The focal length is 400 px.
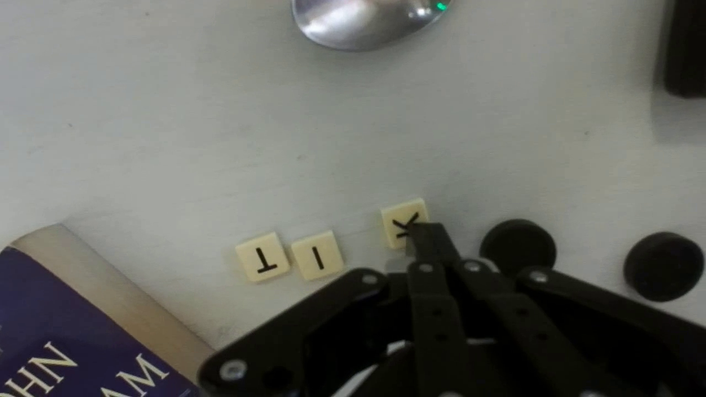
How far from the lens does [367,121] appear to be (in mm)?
160

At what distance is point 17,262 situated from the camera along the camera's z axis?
14.5cm

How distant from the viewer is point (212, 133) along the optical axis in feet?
0.525

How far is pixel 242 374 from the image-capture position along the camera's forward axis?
8.4 cm

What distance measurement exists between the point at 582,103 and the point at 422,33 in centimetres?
7.0

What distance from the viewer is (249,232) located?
6.80 inches

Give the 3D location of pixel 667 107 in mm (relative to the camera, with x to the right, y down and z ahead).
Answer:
(124, -37, 161)

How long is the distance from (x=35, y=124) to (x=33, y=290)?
63 millimetres

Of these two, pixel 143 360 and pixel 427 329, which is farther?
pixel 143 360

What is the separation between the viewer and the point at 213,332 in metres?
0.187

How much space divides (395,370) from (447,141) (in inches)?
3.97

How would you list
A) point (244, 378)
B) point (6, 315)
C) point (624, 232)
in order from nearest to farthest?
point (244, 378) → point (6, 315) → point (624, 232)

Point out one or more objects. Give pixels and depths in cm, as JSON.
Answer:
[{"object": "black disc", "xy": [518, 245], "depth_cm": 17.2}]

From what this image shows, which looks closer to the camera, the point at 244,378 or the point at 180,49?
the point at 244,378

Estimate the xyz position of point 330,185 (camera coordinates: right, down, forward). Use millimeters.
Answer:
(-10, -7, 167)

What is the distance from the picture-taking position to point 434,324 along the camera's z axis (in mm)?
93

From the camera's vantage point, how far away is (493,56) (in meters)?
0.154

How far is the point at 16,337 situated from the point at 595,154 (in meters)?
0.238
